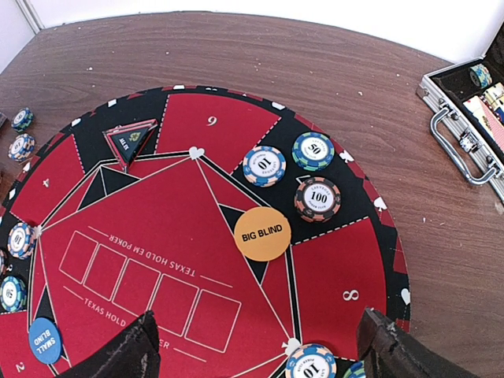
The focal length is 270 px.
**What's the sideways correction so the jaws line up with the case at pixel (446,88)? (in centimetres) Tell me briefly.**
From here, 26.0 cm right.

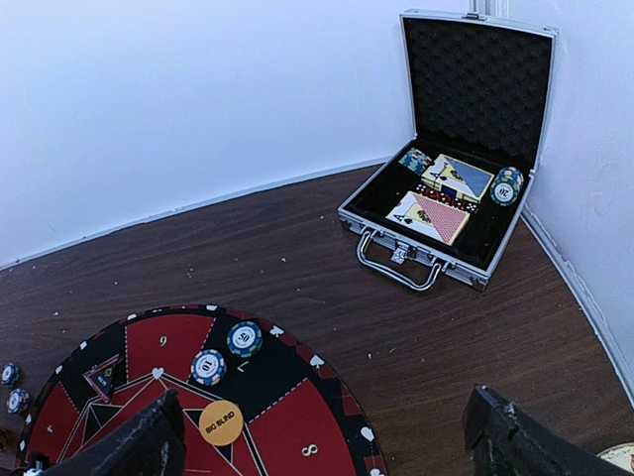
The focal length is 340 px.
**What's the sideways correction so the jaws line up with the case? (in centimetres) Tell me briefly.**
From here, 20.2 cm right.

